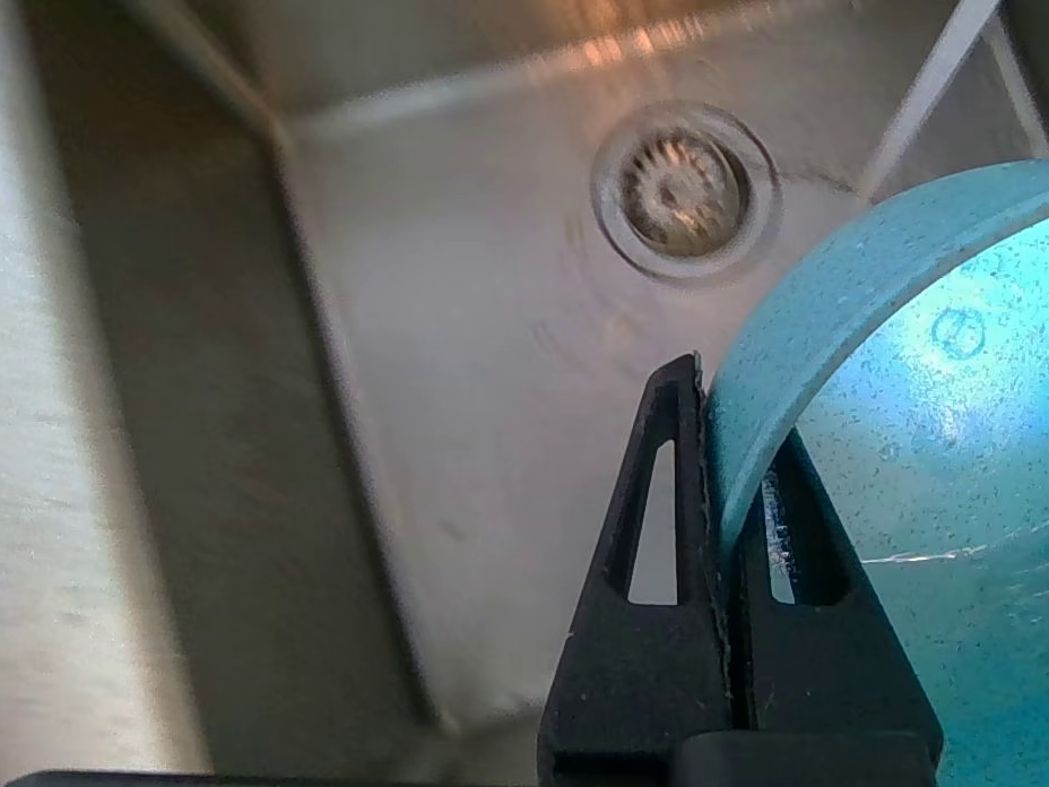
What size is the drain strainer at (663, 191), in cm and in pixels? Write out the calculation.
True span ~ 11.7 cm
Endpoints: (595, 191), (777, 191)
Apparent span = 777 - 595 = 182 px
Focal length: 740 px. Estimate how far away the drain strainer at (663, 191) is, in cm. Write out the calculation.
Depth = focal length * true span / apparent span = 740 * 11.7 / 182 = 47.6 cm
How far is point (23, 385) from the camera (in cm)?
22.3
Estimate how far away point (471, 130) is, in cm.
47.2
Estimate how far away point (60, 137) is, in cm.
25.5
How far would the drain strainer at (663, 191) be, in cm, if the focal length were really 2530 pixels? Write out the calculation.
Depth = focal length * true span / apparent span = 2530 * 11.7 / 182 = 162.6 cm
